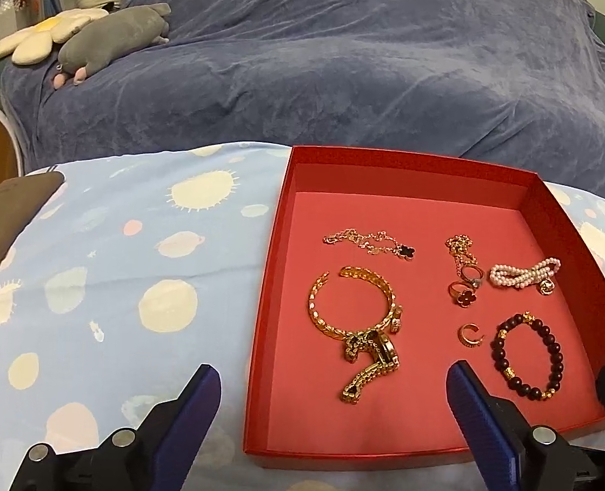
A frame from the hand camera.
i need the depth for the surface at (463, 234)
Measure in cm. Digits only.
26.2
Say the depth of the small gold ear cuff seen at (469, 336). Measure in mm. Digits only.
200
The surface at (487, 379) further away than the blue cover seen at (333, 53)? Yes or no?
no
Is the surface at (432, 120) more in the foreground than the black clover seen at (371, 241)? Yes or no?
no
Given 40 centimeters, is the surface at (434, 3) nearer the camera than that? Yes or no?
no
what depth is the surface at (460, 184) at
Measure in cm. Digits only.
29.0
